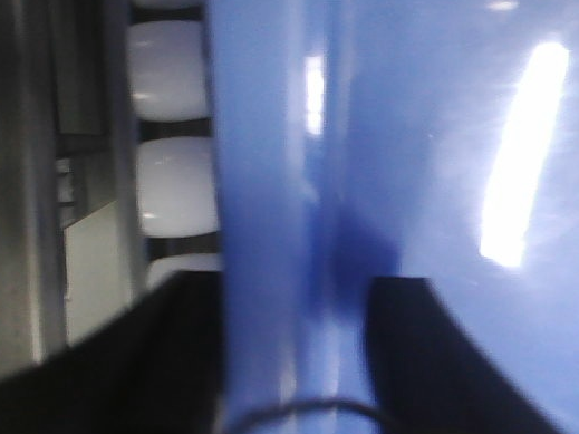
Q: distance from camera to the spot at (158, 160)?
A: About 162 millimetres
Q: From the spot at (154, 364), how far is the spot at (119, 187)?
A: About 93 millimetres
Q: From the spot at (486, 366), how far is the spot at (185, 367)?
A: About 46 millimetres
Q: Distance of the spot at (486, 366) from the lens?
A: About 82 millimetres
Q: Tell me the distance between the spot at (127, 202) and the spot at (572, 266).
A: About 123 millimetres
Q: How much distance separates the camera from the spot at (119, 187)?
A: About 168 millimetres
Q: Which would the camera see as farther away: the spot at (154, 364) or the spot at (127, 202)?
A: The spot at (127, 202)
